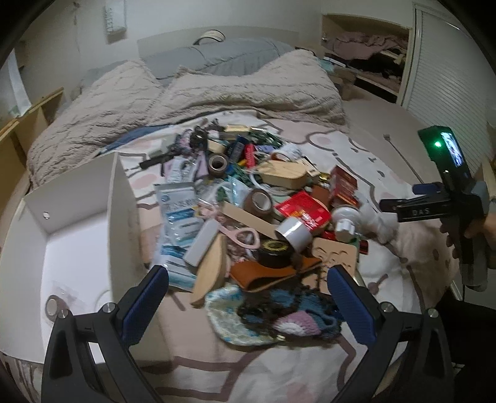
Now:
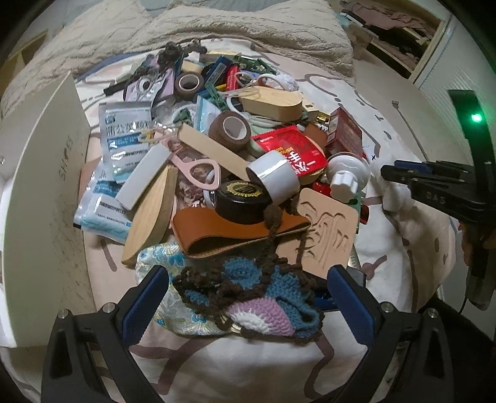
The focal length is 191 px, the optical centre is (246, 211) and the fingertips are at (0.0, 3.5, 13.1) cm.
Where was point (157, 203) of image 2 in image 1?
[216, 261]
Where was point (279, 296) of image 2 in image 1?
[307, 309]
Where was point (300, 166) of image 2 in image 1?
[311, 222]
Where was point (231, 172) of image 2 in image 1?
[264, 234]
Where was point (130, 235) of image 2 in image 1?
[196, 284]
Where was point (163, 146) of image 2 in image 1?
[214, 220]
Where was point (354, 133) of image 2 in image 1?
[350, 184]
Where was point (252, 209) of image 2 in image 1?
[282, 258]
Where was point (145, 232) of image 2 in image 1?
[210, 280]
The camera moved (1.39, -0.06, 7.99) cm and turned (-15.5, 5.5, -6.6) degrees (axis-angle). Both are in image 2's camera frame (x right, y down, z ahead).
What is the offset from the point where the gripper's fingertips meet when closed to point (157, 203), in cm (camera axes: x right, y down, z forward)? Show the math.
Match in image 1: (216, 261)
Lens distortion: too large to triangulate
Estimated depth ≈ 14.9 cm
Right of the camera ≈ -7.5 cm
Down from the camera ≈ -0.7 cm
From the fingertips = (right, down, depth) − fingertips = (-7.5, -0.7, 14.9) − (0.0, 3.5, 13.1) = (-7.5, -4.2, 1.8) cm
Would closing now pinch that exact spot? no
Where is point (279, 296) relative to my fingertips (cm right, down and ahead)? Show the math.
Match in image 1: (307, 309)
Lens distortion: too large to triangulate
Estimated depth ≈ 11.8 cm
Right of the camera ≈ 2.3 cm
Down from the camera ≈ 5.7 cm
From the fingertips = (right, down, depth) − fingertips = (2.3, 5.7, 11.8) − (0.0, 3.5, 13.1) = (2.3, 2.2, -1.3) cm
Would closing now pinch that exact spot? maybe
